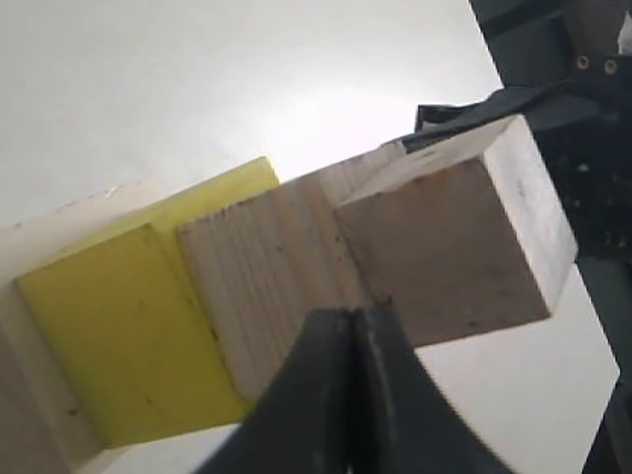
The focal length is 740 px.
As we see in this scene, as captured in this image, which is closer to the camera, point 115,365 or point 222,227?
point 222,227

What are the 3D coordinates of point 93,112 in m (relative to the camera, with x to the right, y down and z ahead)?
(-0.112, -0.063, 0.378)

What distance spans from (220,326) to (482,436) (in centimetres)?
45.4

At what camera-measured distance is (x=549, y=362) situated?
76.2 cm

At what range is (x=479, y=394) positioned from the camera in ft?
2.040

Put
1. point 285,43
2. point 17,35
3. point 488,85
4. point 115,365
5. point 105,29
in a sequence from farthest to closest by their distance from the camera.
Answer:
point 488,85 > point 285,43 > point 105,29 > point 17,35 > point 115,365

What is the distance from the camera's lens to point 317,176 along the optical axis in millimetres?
178

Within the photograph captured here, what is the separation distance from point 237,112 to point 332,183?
11.87 inches

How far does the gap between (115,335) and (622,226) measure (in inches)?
6.51

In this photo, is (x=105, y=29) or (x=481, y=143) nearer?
(x=481, y=143)

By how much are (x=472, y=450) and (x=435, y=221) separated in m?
0.090

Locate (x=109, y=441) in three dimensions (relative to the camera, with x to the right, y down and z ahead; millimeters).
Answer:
(-62, 61, 238)

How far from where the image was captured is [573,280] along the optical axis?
89.5 centimetres

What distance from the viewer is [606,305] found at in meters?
3.171

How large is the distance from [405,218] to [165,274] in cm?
7.1

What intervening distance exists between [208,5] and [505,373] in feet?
1.346

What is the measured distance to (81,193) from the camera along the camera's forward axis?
360 mm

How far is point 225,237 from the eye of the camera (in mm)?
193

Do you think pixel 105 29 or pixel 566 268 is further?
pixel 105 29

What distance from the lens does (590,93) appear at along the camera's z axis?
0.248 m

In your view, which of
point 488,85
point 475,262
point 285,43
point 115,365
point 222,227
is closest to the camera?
point 475,262

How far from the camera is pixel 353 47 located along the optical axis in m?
0.616

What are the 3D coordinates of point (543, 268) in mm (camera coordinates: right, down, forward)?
(51, 7, 165)
